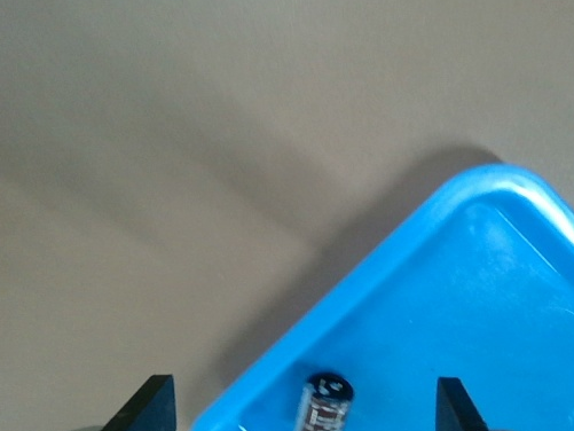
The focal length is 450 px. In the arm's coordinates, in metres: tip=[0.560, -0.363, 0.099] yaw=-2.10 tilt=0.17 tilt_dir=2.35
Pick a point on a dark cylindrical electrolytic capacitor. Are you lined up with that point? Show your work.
Dark cylindrical electrolytic capacitor: at (325, 400)
Going straight down, the gripper lands at: (320, 314)
Offset right in the picture ≈ 0.001 m
Offset up in the picture ≈ -0.055 m
Picture right, in the arm's axes = (cos(yaw), sin(yaw)) = (cos(-2.10), sin(-2.10)) = (-0.505, -0.863)
Picture up, in the arm's axes = (-sin(yaw), cos(yaw)) = (0.863, -0.505)
Move = offset right × picture right + offset up × picture up = 0.001 × (-0.505, -0.863) + (-0.055) × (0.863, -0.505) = (-0.048, 0.027) m
New position = tip + move = (0.560, -0.363) + (-0.048, 0.027) = (0.512, -0.336) m
Length of the move = √((-0.048)² + 0.027²) = 0.055 m
Lined up (within 0.02 m)? 0.055 ≥ 0.02, so no
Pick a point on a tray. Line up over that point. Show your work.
Tray: at (494, 291)
Going straight down, the gripper lands at: (320, 314)
Offset right in the picture ≈ 0.100 m
Offset up in the picture ≈ 0.001 m
Picture right, in the arm's axes = (cos(yaw), sin(yaw)) = (cos(-2.10), sin(-2.10)) = (-0.505, -0.863)
Picture up, in the arm's axes = (-sin(yaw), cos(yaw)) = (0.863, -0.505)
Move = offset right × picture right + offset up × picture up = 0.100 × (-0.505, -0.863) + 0.001 × (0.863, -0.505) = (-0.050, -0.087) m
New position = tip + move = (0.560, -0.363) + (-0.050, -0.087) = (0.510, -0.450) m
Length of the move = √((-0.050)² + (-0.087)²) = 0.100 m
Lined up to begin with (within 0.02 m)? 0.100 ≥ 0.02, so no
